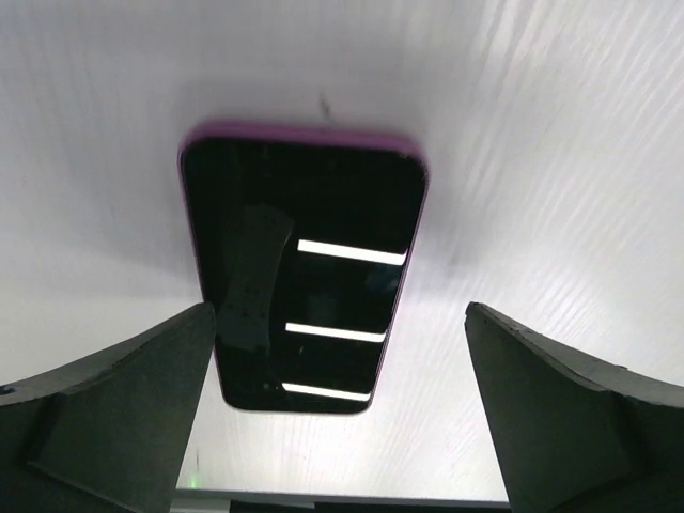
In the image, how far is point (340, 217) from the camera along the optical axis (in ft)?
0.43

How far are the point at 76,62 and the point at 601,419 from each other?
0.14 metres

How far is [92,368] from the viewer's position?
87mm

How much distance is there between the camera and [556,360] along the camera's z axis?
91 millimetres

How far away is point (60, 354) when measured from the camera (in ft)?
0.60

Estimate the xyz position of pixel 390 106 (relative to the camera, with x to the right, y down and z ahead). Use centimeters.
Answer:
(1.2, -4.2, 11.3)

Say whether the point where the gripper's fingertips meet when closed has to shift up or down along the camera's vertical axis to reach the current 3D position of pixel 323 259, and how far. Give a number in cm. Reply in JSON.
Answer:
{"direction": "up", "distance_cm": 1.9}

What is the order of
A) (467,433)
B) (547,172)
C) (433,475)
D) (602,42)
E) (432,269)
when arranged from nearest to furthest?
(602,42), (547,172), (432,269), (467,433), (433,475)

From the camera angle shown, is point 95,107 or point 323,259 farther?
point 323,259

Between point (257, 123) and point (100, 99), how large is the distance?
0.04m

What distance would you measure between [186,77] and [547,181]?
0.11 meters

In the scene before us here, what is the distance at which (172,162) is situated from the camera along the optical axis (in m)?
0.12

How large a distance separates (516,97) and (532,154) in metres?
0.02

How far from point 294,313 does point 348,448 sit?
0.428 ft

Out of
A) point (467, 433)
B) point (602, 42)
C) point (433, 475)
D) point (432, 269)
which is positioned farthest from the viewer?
point (433, 475)

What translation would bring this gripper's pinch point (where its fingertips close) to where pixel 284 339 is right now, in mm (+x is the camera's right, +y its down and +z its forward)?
(-23, 14, 21)

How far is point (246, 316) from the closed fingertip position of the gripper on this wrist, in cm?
3.8

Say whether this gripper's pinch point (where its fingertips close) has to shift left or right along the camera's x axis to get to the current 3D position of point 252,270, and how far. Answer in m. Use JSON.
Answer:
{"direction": "left", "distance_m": 0.030}

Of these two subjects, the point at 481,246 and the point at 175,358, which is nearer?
the point at 175,358

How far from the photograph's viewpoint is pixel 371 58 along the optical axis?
0.343 ft

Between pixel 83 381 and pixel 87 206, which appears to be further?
pixel 87 206

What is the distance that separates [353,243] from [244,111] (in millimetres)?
52

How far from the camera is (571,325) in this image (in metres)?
0.18

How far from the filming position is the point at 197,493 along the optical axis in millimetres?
292

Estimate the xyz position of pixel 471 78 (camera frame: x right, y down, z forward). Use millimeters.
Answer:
(33, -48, 108)

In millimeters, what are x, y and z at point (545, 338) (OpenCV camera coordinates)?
(51, 19, 107)

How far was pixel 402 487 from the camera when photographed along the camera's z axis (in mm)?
292
